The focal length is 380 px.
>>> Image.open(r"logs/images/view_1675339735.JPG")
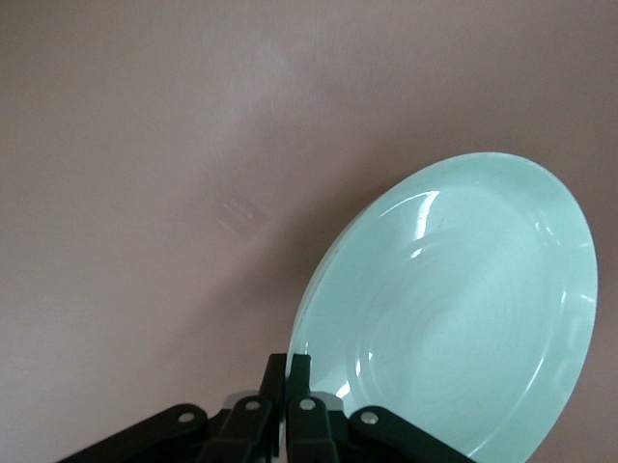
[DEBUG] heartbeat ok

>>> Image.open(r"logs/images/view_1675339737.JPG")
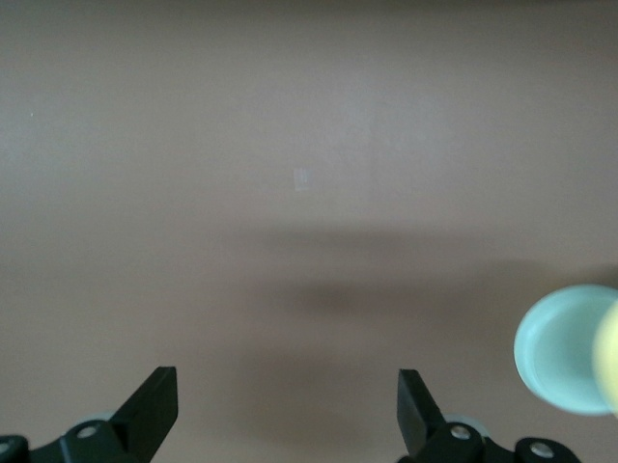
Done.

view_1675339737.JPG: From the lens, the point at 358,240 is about 520 mm away.
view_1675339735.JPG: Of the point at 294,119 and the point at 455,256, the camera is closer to the point at 455,256.
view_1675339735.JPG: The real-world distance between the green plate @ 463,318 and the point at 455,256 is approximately 33 mm.
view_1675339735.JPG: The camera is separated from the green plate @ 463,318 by 178 mm.
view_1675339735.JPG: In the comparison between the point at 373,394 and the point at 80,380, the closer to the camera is the point at 373,394.
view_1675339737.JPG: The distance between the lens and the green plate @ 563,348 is 493 mm.
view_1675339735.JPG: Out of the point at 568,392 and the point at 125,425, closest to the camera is the point at 568,392.
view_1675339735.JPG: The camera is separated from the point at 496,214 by 170 mm.
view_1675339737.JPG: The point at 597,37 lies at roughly 439 mm from the camera.
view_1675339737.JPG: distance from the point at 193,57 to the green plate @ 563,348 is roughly 632 mm
